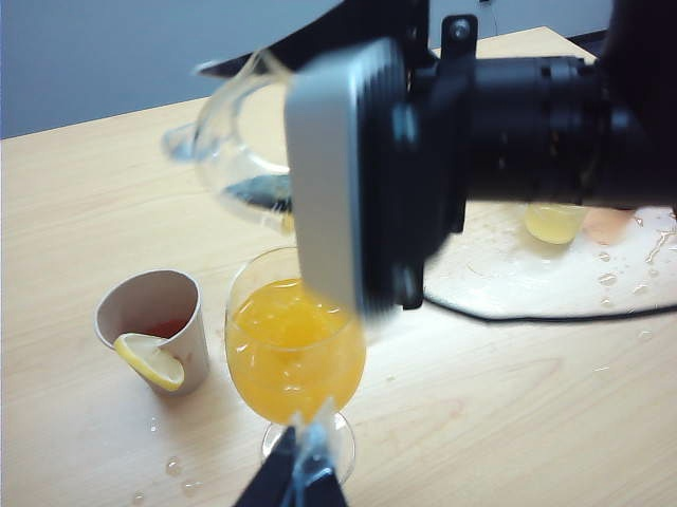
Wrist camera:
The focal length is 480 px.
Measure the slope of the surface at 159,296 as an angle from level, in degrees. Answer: roughly 84 deg
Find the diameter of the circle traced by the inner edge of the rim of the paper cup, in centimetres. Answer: roughly 7 centimetres
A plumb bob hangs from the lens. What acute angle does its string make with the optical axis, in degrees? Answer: roughly 42 deg
